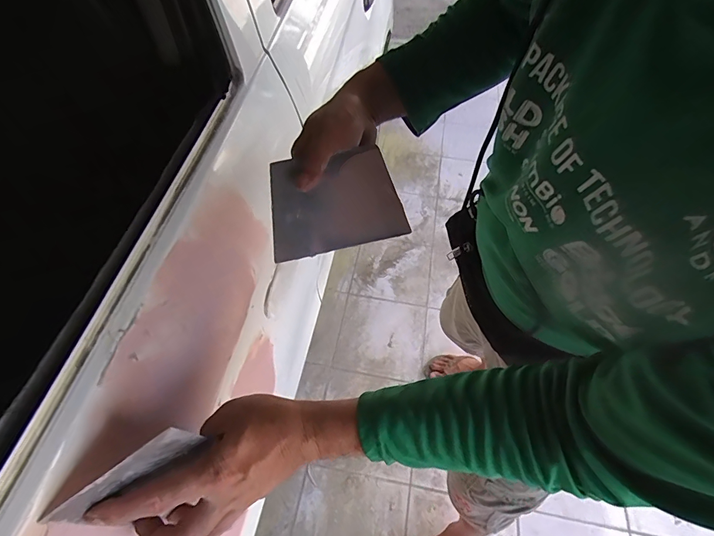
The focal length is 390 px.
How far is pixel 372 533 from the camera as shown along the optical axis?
1.08m

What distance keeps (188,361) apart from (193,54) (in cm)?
39.8

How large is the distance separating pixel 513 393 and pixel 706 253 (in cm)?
19.0

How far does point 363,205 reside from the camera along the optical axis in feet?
1.34

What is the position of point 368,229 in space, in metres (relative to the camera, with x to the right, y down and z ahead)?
(0.012, -0.040, 0.409)

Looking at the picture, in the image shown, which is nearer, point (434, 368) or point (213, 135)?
point (213, 135)

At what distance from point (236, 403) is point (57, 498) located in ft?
0.45

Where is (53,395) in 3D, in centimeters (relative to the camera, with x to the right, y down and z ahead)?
(-22.5, 9.5, 28.9)

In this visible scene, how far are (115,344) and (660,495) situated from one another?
40.8 cm

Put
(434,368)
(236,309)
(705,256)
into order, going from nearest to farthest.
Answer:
(705,256) → (236,309) → (434,368)

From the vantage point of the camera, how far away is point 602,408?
0.25 meters

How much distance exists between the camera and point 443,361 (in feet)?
4.41

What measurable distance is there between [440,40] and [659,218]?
0.32 m

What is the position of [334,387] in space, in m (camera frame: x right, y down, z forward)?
(-0.077, 0.399, 1.300)

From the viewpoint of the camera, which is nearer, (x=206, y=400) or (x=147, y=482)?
(x=147, y=482)

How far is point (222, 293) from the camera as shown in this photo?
1.455 ft

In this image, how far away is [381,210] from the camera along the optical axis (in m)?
0.41

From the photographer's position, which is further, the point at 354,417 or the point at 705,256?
the point at 354,417

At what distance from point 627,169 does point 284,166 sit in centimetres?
28.5

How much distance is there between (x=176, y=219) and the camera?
389 mm

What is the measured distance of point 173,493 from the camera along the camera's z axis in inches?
11.57

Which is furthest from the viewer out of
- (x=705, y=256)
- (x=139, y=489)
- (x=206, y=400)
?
(x=206, y=400)

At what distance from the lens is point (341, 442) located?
32.5cm
